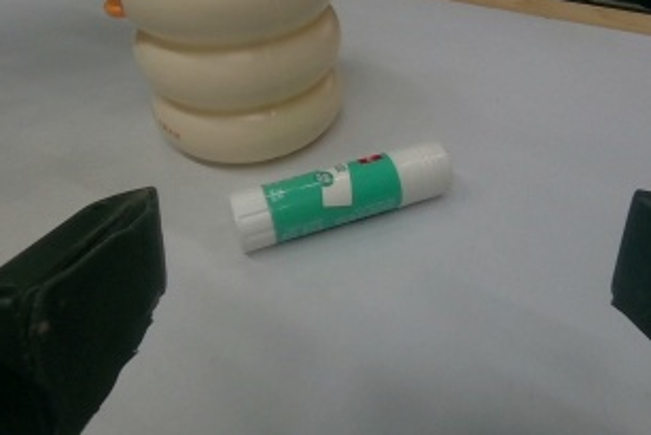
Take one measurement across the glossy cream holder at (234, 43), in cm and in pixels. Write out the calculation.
Real span ≈ 9.2 cm
Opposite edges: (134, 45), (338, 45)
Apparent span = 338 - 134 = 204 px
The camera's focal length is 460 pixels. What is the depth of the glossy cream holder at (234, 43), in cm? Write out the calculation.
Depth = focal length · real span / apparent span = 460 · 9.2 / 204 = 20.7 cm
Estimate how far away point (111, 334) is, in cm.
7.0
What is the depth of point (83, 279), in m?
0.064
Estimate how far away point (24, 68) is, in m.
0.320
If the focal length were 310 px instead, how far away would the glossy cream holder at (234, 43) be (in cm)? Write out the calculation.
Depth = focal length · real span / apparent span = 310 · 9.2 / 204 = 14.0 cm
